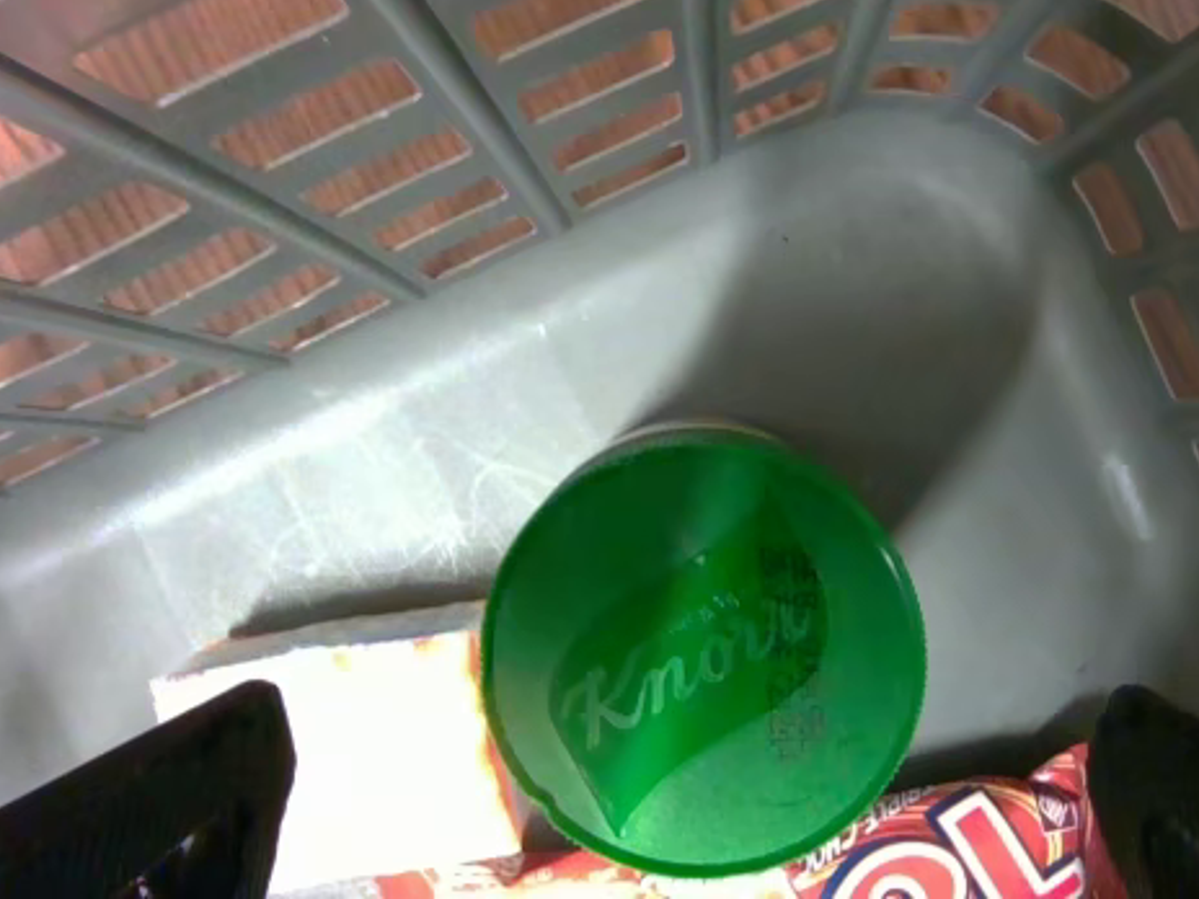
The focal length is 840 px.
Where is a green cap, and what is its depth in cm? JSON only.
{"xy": [701, 631], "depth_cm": 12.0}
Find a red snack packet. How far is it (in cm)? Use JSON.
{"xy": [988, 838], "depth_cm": 19.0}
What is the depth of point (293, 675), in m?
0.182
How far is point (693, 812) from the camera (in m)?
0.121
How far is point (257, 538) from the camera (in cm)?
20.7
